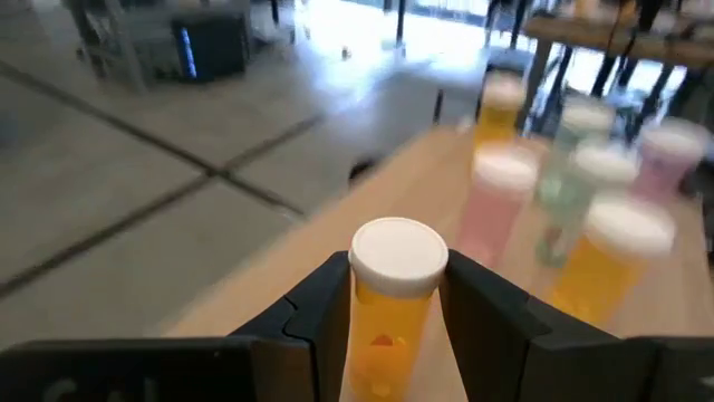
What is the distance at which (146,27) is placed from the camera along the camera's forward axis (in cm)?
272.5

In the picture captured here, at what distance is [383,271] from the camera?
9.0 centimetres

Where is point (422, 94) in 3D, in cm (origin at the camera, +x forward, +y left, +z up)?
(302.3, -51.6, 92.4)

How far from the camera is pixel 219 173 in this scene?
196.8 cm

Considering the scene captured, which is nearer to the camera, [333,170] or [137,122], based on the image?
[333,170]

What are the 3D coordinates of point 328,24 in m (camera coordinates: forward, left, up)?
(4.466, 0.399, 2.244)

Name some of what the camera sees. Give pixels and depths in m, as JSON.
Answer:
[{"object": "orange bottle", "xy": [393, 307], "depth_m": 0.096}]

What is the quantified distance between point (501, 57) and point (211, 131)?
1.939m

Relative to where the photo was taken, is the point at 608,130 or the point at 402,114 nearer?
the point at 608,130

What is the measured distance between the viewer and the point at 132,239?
1538mm

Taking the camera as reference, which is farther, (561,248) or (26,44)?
(26,44)

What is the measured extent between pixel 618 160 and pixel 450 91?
3.161m

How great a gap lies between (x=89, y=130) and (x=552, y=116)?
9.656ft

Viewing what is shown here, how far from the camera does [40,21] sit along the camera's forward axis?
4230mm

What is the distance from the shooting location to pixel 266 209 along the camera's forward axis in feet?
5.702

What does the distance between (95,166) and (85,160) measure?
0.359 ft

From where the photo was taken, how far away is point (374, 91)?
302.0cm

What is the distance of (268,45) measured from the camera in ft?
12.212
